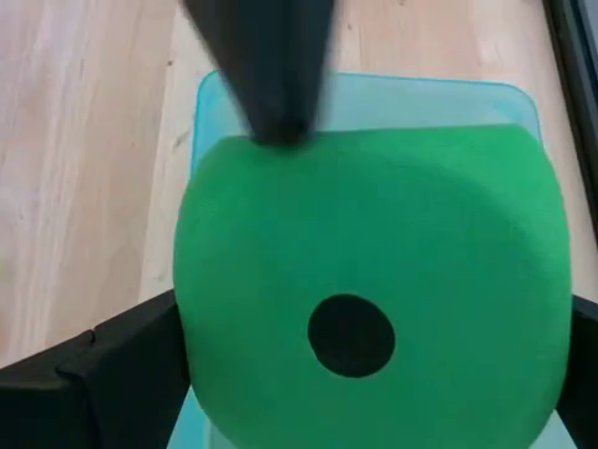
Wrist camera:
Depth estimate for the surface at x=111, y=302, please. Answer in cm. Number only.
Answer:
24.2
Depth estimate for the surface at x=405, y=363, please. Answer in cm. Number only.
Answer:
8.1
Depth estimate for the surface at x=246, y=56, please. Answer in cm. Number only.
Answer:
7.0
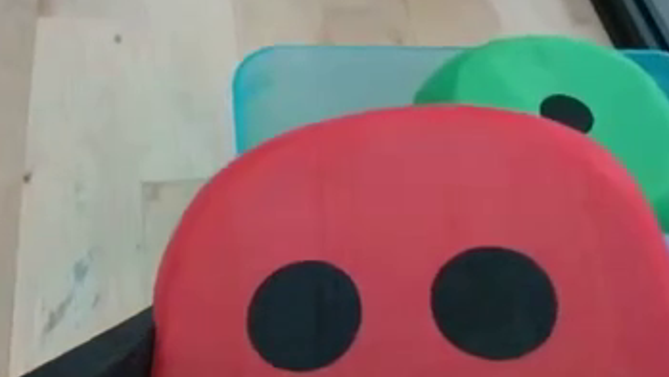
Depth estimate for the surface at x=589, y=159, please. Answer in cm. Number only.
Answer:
9.4
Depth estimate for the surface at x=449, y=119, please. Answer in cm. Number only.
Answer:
10.0
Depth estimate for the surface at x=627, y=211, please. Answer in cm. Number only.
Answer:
9.0
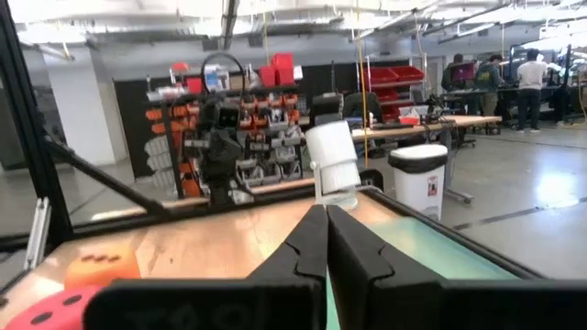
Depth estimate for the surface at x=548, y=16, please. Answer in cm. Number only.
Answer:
496.5
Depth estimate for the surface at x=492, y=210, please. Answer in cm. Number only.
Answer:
245.5
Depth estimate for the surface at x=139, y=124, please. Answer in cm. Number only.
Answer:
398.9
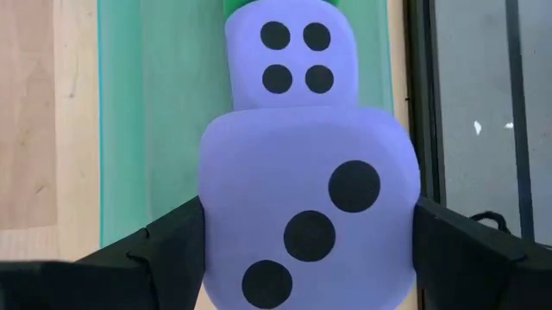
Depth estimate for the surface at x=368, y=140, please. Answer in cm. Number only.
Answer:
9.0
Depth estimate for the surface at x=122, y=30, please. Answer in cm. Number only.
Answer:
22.5
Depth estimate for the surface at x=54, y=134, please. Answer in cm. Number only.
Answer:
21.3
